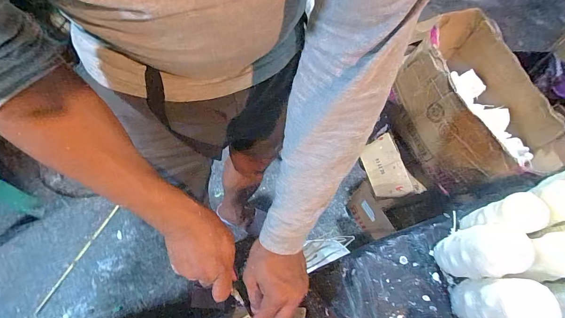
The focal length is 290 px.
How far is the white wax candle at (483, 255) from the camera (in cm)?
40.5
